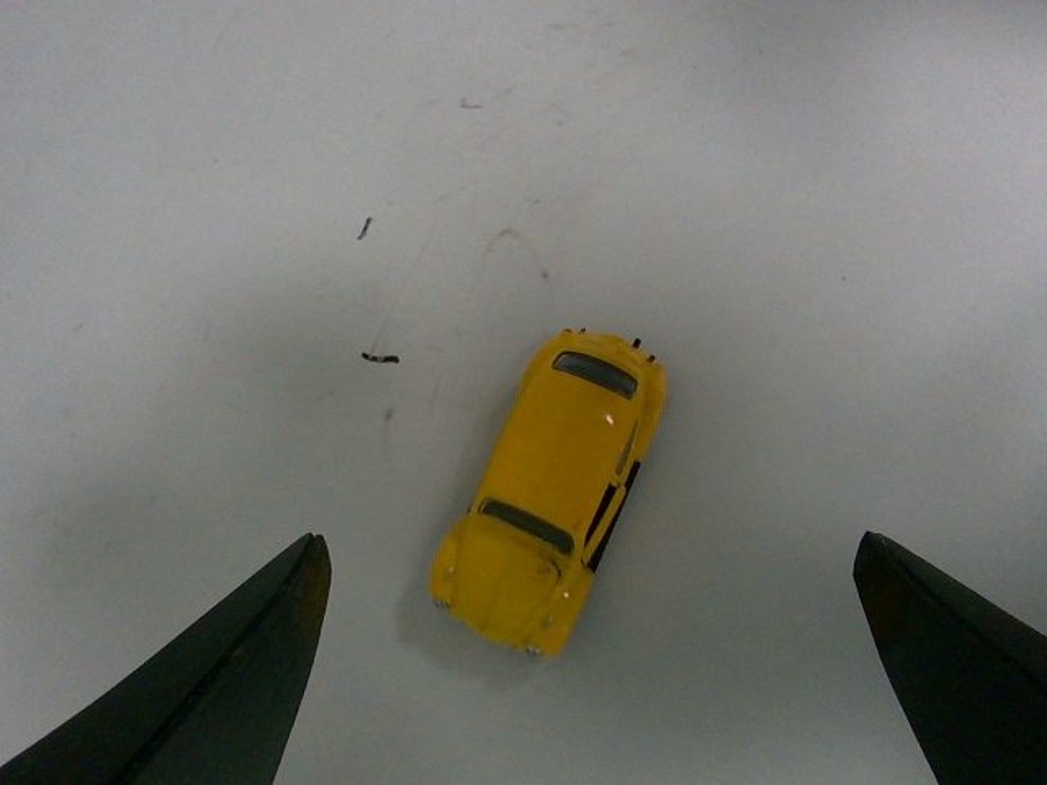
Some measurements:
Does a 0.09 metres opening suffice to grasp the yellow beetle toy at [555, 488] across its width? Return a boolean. True
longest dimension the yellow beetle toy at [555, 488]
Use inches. Probably 3.7 inches.
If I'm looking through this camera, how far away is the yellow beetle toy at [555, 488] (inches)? 6.8 inches, roughly.
